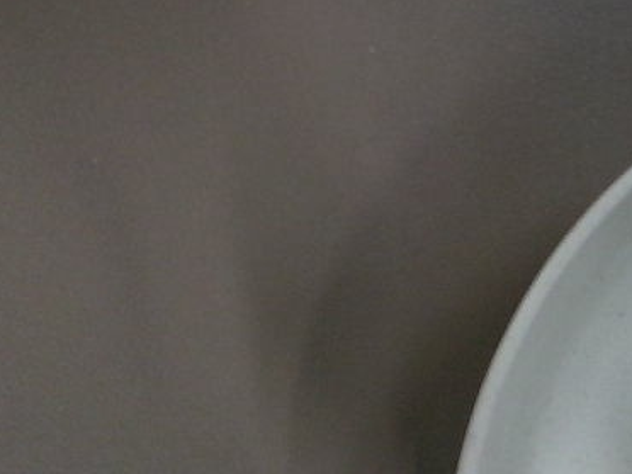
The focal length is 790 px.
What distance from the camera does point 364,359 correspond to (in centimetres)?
16.7

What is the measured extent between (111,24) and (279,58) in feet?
0.110

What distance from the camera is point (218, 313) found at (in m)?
0.163

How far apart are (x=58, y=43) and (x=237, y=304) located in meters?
0.062

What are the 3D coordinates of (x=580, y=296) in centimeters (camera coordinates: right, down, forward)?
(5.6, 1.3, 16.5)

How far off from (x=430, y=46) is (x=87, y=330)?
0.297 ft

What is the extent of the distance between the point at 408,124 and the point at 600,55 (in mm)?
48

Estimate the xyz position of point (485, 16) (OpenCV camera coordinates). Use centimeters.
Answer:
(3.7, -4.9, 16.9)

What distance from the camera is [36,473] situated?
0.159 meters

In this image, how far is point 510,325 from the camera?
164 millimetres

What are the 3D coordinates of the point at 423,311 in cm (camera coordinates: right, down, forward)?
(2.3, 1.6, 16.8)

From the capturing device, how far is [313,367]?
0.542 ft

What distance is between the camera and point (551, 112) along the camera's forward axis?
17.1 centimetres

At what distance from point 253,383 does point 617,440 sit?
0.079 m

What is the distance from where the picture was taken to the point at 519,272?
0.170m

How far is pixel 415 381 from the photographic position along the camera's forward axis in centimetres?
16.8

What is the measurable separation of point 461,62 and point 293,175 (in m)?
0.044

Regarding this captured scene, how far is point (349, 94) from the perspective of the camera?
0.165 meters
